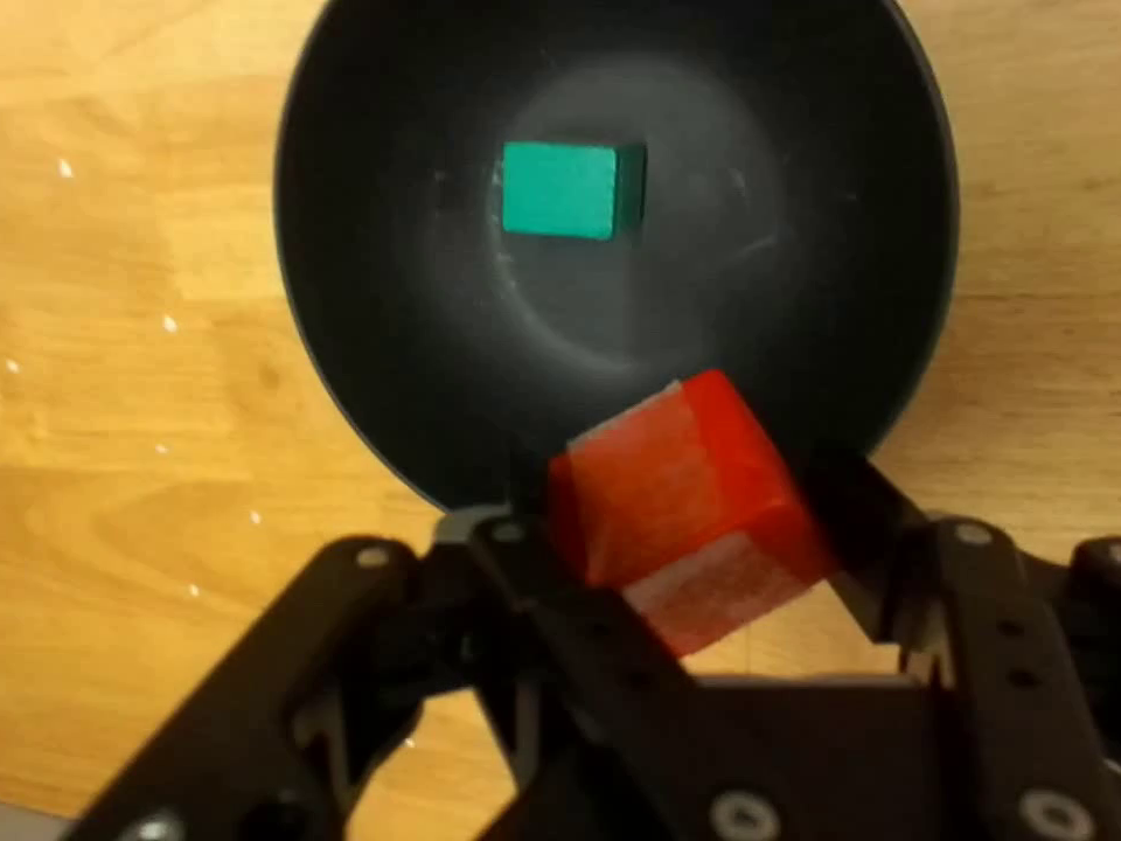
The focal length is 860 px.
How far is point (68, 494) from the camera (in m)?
0.399
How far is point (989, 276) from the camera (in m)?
0.241
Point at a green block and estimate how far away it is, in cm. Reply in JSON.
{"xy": [572, 185], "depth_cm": 23.2}
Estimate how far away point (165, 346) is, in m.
0.348
